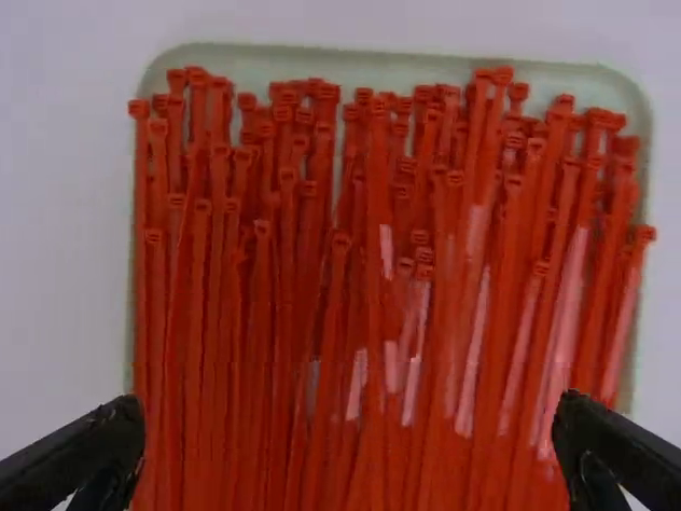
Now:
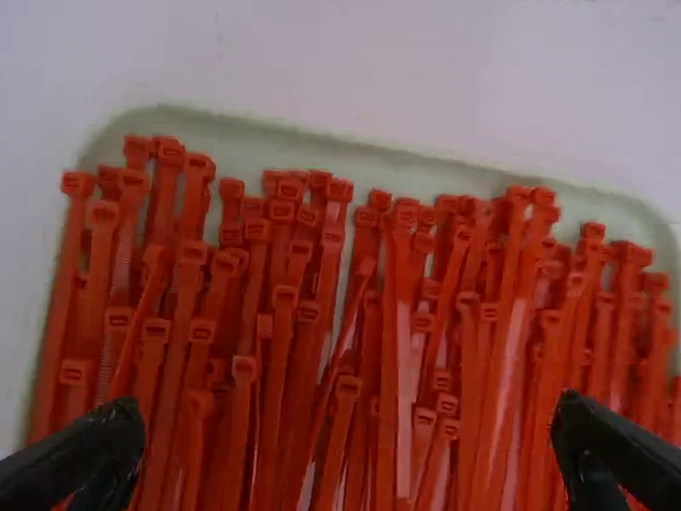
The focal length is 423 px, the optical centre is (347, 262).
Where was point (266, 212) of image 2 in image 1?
[272, 116]
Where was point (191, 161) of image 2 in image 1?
[213, 83]
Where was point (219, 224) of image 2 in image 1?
[240, 128]
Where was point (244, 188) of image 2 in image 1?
[255, 98]
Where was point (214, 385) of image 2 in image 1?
[246, 241]
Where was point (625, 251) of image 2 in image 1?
[590, 117]
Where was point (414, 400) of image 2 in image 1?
[396, 252]
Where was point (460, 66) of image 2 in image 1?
out of view
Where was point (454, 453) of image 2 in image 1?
[432, 291]
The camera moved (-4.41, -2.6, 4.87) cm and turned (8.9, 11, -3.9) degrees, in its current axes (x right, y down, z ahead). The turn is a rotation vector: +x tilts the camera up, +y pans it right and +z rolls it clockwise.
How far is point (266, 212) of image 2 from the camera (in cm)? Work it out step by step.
In image 1: (272, 116)
Lens distortion: small
Without the rotation = (272, 116) rotated by (-8.9, -11, 3.9) degrees = (197, 173)
Shift in x = 197 - 266 = -69 px
Pixels from centre = 197 - 347 = -150 px
Depth = (focal length * move right - pixels from centre * move ahead) / shift = (423 * (-4.41) - (-150) * 4.87) / (-69) = (-1865.43 - (-730.5)) / (-69) = -1134.93 / (-69) = 16.4 cm
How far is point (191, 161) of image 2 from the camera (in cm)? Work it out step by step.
In image 1: (213, 83)
Lens distortion: small
Without the rotation = (213, 83) rotated by (-8.9, -11, 3.9) degrees = (138, 134)
Shift in x = 138 - 191 = -53 px
Pixels from centre = 138 - 347 = -209 px
Depth = (focal length * move right - pixels from centre * move ahead) / shift = (423 * (-4.41) - (-209) * 4.87) / (-53) = (-1865.43 - (-1017.83)) / (-53) = -847.6 / (-53) = 16.0 cm
